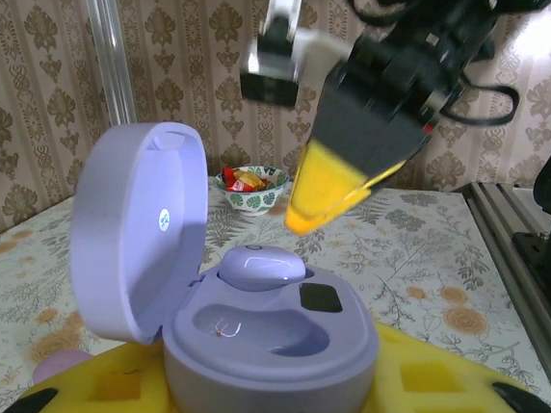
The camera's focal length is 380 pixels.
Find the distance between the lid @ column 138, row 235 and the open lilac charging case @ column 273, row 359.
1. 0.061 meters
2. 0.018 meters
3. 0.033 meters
3
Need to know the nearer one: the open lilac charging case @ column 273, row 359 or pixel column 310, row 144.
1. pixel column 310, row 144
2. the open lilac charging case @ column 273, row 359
2
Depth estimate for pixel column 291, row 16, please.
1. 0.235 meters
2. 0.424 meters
1
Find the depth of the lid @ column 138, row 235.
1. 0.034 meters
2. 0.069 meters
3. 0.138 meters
2
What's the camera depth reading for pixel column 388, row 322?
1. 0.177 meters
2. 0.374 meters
2
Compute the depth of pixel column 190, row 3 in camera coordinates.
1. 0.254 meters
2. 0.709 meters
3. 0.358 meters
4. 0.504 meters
2
